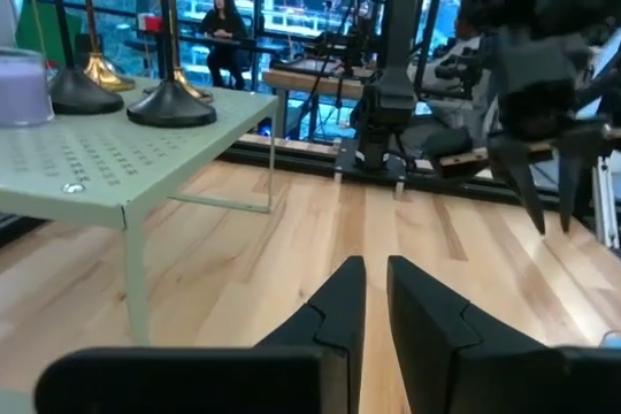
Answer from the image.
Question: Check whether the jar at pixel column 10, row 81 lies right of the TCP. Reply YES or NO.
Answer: NO

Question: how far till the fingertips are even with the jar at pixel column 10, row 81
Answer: 5.9in

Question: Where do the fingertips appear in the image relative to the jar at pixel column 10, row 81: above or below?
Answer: below

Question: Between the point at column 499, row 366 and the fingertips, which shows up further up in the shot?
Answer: the fingertips

